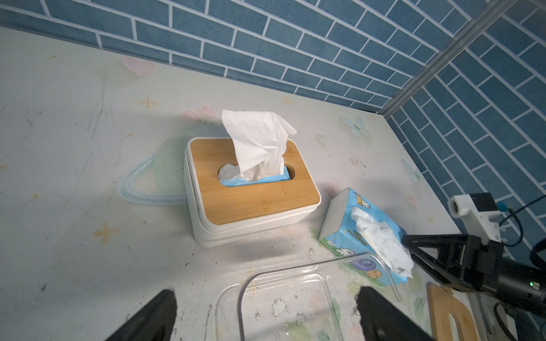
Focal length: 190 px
- which one closer to camera, the bamboo lid near (254, 192) or point (382, 278)?
= bamboo lid near (254, 192)
- which one closer to camera, point (278, 176) or point (446, 54)?
= point (278, 176)
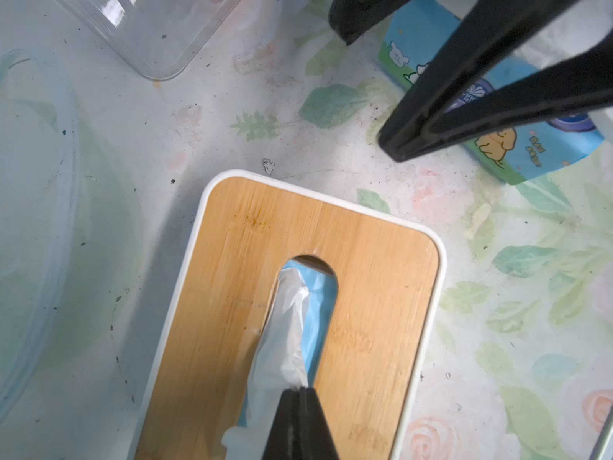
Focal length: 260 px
- which one closer to camera, point (478, 331) or the white tissue paper near (284, 338)?
= white tissue paper near (284, 338)
- which one closer to camera, point (31, 392) or point (469, 32)?
= point (469, 32)
